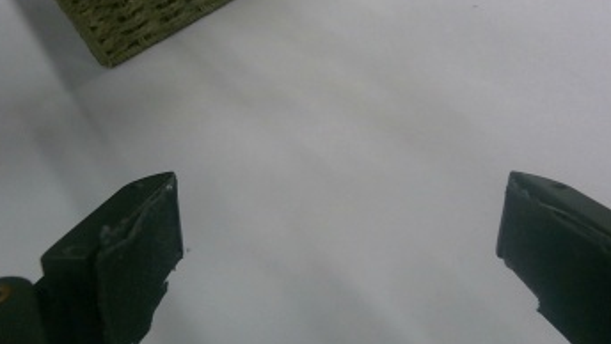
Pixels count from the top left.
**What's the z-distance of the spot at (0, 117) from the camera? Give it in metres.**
Approx. 0.276 metres

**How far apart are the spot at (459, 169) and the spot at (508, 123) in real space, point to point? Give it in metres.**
Approx. 0.047 metres

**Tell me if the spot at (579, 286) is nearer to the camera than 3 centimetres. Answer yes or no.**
No

